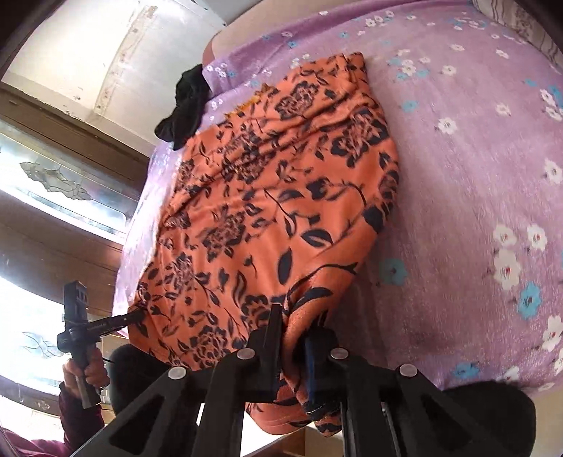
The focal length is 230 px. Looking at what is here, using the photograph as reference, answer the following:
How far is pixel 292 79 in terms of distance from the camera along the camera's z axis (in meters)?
0.300

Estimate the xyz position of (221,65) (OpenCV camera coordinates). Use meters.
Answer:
(-0.187, -0.507, 0.540)

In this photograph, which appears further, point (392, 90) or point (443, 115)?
point (392, 90)

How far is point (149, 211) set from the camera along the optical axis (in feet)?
2.092

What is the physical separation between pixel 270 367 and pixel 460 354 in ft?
0.409

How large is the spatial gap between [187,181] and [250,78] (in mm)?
353

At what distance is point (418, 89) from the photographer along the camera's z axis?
0.638ft

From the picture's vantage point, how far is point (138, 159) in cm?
119.3

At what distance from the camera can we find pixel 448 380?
8.9 centimetres

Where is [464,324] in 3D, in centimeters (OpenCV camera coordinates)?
(11.8, 5.8, 9.8)

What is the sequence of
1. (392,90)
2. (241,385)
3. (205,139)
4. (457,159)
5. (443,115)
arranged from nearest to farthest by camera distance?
(241,385) → (457,159) → (443,115) → (392,90) → (205,139)

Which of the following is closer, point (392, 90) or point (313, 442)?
point (392, 90)

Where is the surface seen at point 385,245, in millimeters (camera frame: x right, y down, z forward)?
(78, 11, 157)

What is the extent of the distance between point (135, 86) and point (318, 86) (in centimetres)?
115.6

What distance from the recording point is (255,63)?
528mm

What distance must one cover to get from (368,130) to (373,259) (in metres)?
0.127

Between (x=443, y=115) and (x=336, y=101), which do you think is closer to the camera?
(x=443, y=115)

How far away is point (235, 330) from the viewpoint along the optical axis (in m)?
0.210

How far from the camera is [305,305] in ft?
0.328

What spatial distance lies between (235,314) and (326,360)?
15.7cm

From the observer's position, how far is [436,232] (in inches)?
5.29

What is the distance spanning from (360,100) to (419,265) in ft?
0.604

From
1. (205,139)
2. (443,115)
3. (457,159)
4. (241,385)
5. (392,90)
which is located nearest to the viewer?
(241,385)
